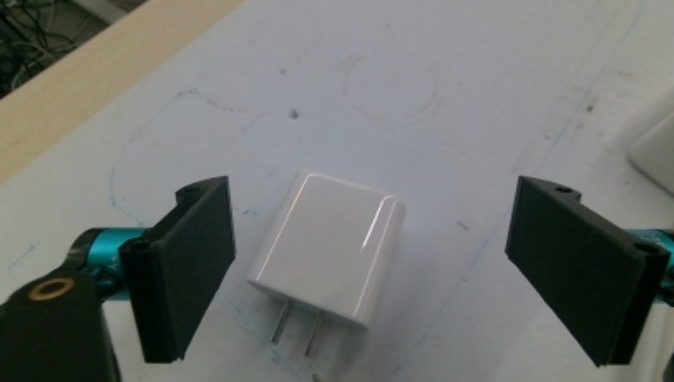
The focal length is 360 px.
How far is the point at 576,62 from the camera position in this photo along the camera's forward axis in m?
0.190

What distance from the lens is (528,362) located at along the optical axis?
5.15 inches

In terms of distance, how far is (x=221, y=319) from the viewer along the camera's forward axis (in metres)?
0.146

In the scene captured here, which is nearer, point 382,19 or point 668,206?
point 668,206

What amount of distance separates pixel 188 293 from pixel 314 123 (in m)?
0.122

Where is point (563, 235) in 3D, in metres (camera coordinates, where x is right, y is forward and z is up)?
(0.053, 0.083, -0.010)

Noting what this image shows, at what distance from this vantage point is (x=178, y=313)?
7.5 cm

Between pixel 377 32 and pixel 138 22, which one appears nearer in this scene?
pixel 377 32

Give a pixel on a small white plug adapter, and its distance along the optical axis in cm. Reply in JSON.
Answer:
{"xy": [327, 246], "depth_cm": 12.9}

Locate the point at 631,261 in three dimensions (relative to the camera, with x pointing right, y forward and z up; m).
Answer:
(0.054, 0.065, -0.013)

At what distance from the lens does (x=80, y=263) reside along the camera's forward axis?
0.077 m

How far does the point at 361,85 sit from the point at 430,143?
0.050 m

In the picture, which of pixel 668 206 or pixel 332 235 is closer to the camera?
pixel 332 235

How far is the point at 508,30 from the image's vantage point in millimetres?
203

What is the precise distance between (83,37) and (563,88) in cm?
145.7

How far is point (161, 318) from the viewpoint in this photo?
0.234 feet

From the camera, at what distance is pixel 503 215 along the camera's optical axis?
15.6 centimetres

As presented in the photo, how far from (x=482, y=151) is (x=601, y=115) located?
0.208 ft
